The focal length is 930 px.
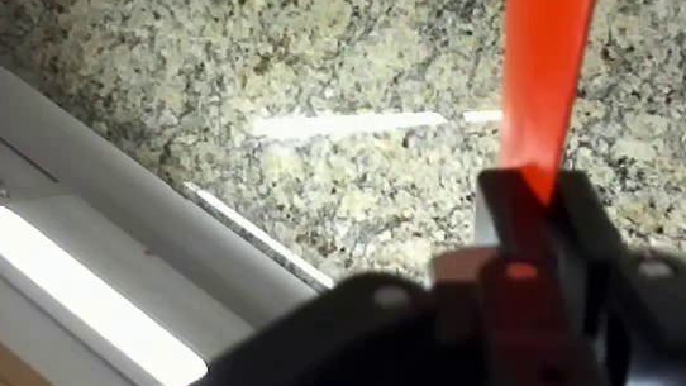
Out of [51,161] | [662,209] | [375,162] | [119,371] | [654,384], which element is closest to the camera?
[654,384]

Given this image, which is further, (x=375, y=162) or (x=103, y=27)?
(x=103, y=27)

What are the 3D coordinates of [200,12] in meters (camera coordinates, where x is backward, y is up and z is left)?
(-0.632, 0.125, 0.098)

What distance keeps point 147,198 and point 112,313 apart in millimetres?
122

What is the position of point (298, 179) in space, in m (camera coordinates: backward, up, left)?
(-0.611, 0.010, 0.030)

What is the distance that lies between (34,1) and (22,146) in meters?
0.109

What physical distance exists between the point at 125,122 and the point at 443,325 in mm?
562

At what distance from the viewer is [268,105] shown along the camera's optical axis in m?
0.616

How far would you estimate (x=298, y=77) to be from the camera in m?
0.608

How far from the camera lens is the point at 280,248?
0.615 metres

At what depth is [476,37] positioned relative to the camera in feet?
1.848

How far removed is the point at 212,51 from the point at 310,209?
0.423ft

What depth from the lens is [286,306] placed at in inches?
23.46

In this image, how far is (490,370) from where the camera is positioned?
10.0cm

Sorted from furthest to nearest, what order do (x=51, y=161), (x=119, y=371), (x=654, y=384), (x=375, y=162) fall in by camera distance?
(x=51, y=161), (x=375, y=162), (x=119, y=371), (x=654, y=384)

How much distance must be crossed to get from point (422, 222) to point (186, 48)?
204 millimetres

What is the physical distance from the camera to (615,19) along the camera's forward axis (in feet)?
1.767

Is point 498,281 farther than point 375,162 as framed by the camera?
No

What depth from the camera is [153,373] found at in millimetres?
492

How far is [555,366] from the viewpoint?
100 millimetres

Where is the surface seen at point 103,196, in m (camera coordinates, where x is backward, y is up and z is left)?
(-0.639, -0.002, 0.164)

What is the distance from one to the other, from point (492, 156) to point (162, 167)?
23.2cm

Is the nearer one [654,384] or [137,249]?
[654,384]
